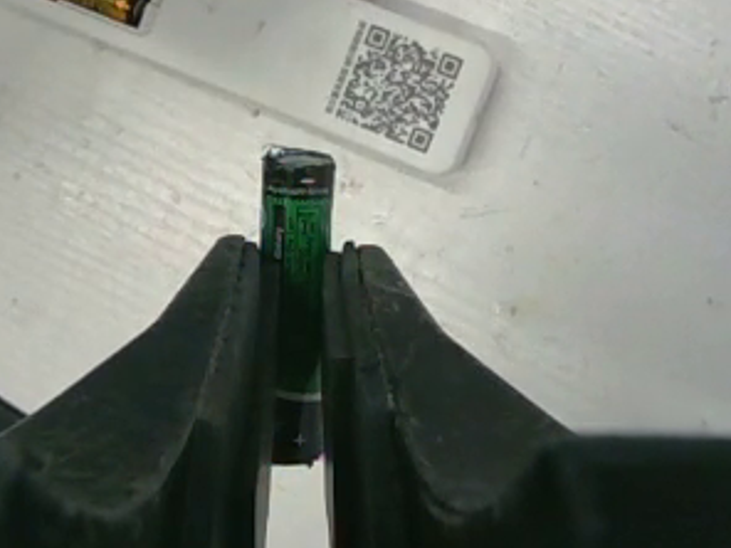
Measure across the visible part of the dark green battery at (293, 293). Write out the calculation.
True size ≈ 4.3 cm
Endpoints: (288, 463), (299, 152)
Size in the image = √((299 − 288)² + (463 − 152)²) = 311 px
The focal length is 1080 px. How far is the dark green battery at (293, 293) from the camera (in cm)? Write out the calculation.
Depth = focal length × true size / size in the image = 1080 × 4.3 / 311 = 14.9 cm
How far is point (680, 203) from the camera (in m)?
0.274
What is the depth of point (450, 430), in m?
0.080
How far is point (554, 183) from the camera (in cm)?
28.1
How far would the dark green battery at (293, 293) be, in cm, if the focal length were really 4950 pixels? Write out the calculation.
Depth = focal length × true size / size in the image = 4950 × 4.3 / 311 = 68.4 cm
